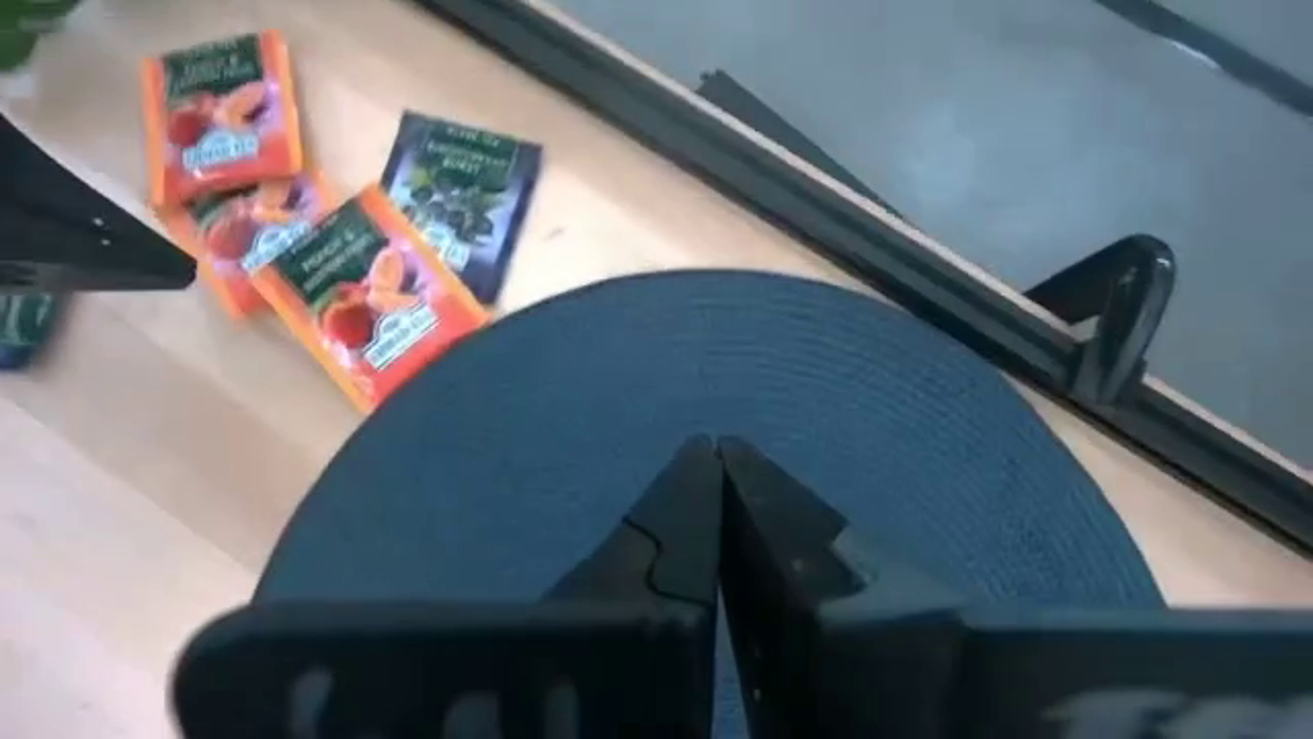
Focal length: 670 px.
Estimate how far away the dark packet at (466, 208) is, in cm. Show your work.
Actual size ≈ 6.5 cm
Opposite edges: (383, 180), (520, 227)
Size in the image = √((520 - 383)² + (227 - 180)²) = 145 px
Depth = focal length · actual size / size in the image = 670 · 6.5 / 145 = 30.0 cm
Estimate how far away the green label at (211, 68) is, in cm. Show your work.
Actual size ≈ 4.1 cm
Opposite edges: (166, 78), (259, 59)
Size in the image = √((259 - 166)² + (78 - 59)²) = 95 px
Depth = focal length · actual size / size in the image = 670 · 4.1 / 95 = 28.9 cm
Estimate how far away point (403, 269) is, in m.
0.277
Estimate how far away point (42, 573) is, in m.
0.252
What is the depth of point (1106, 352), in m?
0.270
